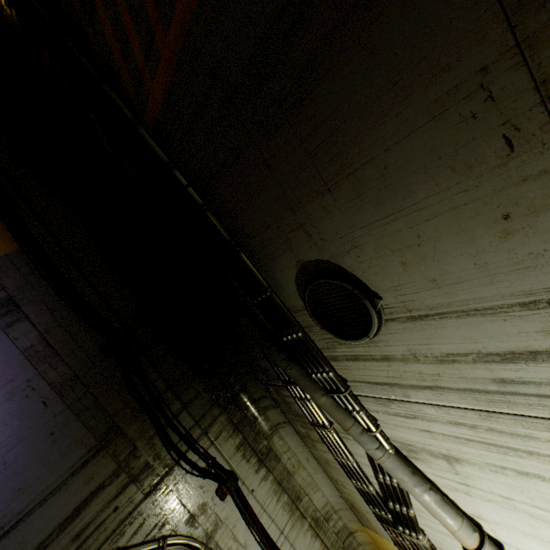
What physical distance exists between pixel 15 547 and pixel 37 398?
1.60 m

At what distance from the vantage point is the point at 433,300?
209 centimetres

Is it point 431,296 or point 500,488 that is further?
point 500,488

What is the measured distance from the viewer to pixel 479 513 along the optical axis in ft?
10.1

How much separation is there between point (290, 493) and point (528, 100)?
649cm

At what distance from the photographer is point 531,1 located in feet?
3.72

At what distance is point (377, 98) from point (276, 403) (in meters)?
4.91

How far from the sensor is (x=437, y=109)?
150 centimetres

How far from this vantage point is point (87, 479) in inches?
145

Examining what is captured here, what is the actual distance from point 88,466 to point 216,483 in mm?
1973

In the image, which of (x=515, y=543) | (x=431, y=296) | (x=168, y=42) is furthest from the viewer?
(x=515, y=543)

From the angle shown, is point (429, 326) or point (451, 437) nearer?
point (429, 326)

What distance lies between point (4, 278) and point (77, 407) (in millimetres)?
2001

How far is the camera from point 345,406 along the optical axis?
3434mm

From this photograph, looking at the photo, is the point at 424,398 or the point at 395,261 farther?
the point at 424,398

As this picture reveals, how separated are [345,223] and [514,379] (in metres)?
1.68

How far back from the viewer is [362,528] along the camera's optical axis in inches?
222

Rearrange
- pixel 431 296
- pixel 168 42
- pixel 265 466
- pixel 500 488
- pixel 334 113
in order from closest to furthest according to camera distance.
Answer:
pixel 334 113 < pixel 431 296 < pixel 168 42 < pixel 500 488 < pixel 265 466

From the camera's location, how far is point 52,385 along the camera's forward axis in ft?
12.2

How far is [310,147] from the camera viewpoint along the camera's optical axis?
2068 mm

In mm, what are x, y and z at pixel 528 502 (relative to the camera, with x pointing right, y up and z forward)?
(2333, -2095, 2535)

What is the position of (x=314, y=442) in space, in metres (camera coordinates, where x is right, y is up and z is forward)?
(0.71, -2.98, 4.91)

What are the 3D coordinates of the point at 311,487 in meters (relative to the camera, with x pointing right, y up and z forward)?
(0.74, -4.29, 5.55)
